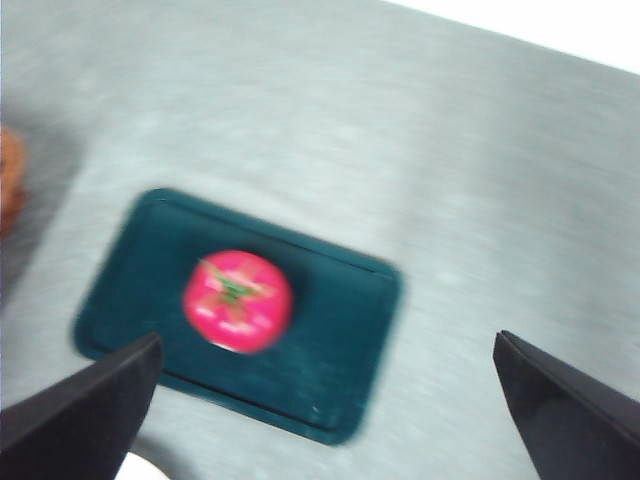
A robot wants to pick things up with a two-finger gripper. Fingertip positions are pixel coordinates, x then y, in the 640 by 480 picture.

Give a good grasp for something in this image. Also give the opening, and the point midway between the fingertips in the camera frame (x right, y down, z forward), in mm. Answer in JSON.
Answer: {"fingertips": [[207, 348], [274, 257]], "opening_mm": 90, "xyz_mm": [-71, 52, 369]}

